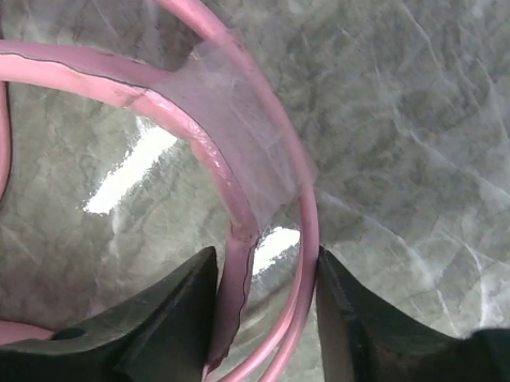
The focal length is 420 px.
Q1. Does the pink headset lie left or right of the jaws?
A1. left

